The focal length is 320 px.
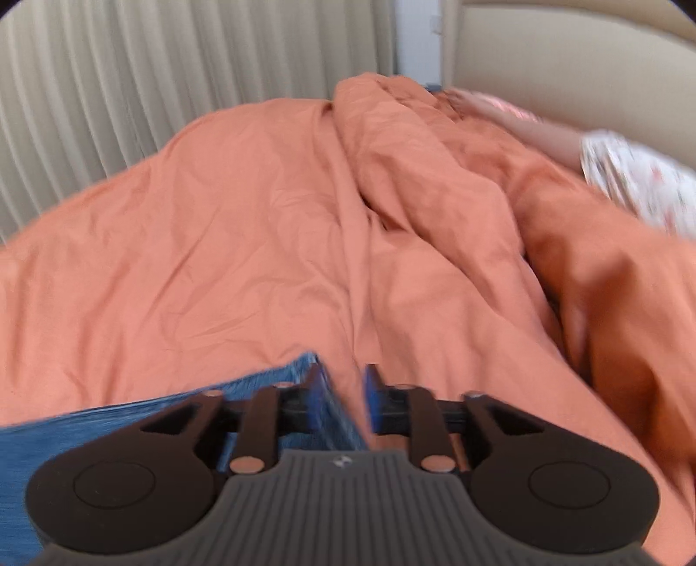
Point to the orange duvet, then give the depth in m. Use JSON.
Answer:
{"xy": [304, 227], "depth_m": 0.291}

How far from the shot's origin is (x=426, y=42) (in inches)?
39.79

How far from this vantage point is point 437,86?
1095 mm

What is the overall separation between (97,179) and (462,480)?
4.723 feet

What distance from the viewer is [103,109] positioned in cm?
81.6

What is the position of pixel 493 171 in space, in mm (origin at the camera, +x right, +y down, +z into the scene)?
(176, -148, 332)

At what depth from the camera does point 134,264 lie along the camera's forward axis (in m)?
0.33

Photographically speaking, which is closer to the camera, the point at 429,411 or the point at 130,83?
the point at 429,411

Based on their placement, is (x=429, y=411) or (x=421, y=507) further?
(x=429, y=411)

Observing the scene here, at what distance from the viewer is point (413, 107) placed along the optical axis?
0.55 metres

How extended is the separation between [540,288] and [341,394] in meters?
0.17

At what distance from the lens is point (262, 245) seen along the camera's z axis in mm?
296

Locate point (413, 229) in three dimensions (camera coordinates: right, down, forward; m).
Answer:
(0.058, -0.057, 0.261)

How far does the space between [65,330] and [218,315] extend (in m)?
0.21

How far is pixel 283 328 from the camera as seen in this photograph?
232 millimetres

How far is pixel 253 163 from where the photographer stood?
15.50 inches

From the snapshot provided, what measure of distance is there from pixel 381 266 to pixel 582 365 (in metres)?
0.15

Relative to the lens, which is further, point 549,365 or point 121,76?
point 121,76
